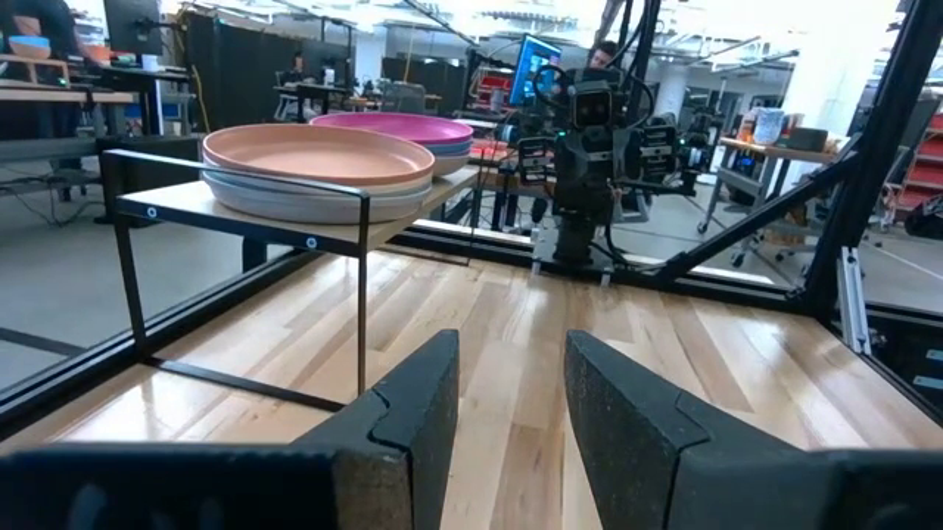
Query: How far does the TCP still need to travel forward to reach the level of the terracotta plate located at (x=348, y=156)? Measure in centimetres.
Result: 36.8 cm in the pointing direction.
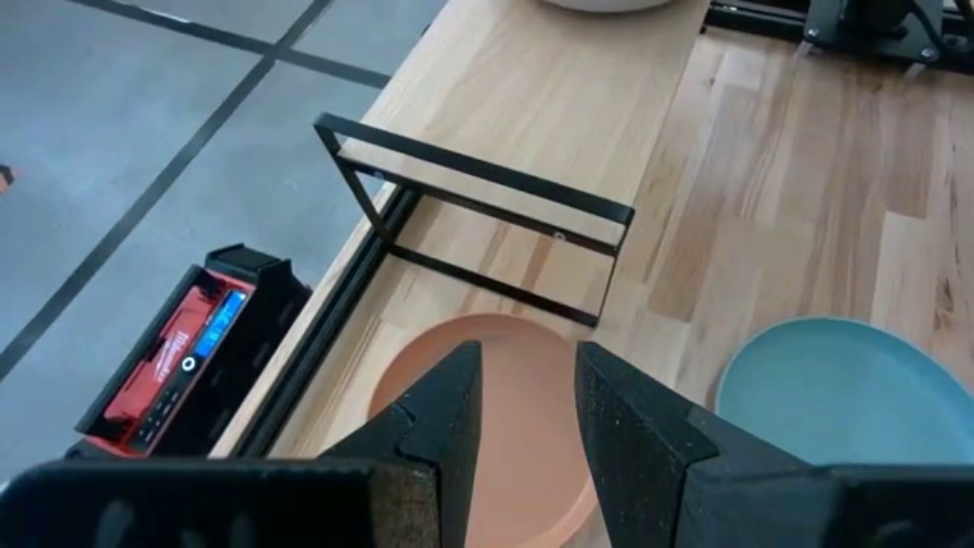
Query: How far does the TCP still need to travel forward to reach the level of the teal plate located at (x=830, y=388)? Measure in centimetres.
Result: 22.9 cm in the pointing direction.
